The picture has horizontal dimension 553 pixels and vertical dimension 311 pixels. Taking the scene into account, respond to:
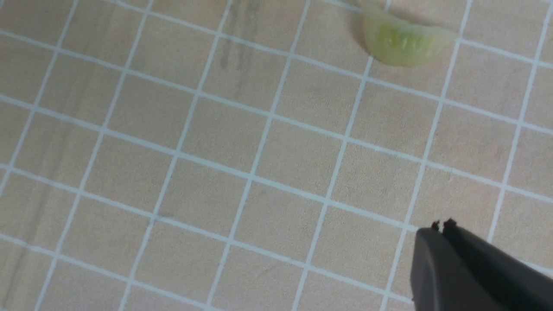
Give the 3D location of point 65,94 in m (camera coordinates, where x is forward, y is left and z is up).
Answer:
(0.250, 0.139, 0.043)

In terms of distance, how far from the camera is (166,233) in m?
0.236

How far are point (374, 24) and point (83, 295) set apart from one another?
236 millimetres

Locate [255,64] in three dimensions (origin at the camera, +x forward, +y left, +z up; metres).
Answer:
(0.247, 0.018, 0.062)

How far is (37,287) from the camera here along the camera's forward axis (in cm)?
23.5

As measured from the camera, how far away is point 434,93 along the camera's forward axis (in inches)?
9.46

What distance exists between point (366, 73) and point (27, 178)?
0.723 feet

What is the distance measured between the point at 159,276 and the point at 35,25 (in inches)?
7.18

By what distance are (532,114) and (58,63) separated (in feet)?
0.973

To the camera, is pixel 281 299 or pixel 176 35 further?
pixel 176 35

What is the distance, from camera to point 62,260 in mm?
236

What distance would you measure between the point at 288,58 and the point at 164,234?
0.435ft

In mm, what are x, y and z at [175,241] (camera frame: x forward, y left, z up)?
(235, 66, -47)

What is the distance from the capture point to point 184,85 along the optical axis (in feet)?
0.812

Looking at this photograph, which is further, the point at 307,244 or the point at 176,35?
the point at 176,35

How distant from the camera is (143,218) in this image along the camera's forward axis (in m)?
0.238

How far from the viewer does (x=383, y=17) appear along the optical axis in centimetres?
23.6

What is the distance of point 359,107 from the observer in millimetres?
241

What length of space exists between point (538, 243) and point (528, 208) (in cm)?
2.0

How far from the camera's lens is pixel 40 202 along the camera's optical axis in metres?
0.242
